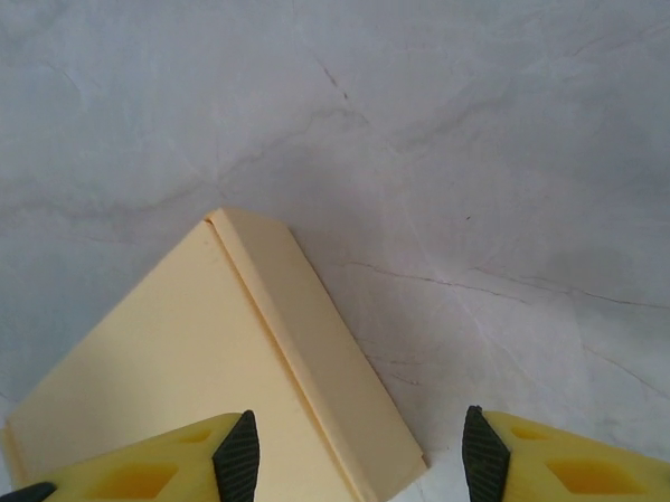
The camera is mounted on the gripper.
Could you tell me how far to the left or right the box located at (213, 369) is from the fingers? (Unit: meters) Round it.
Around 0.05m to the left.
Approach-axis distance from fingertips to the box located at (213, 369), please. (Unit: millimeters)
The box located at (213, 369) is 43mm ahead.
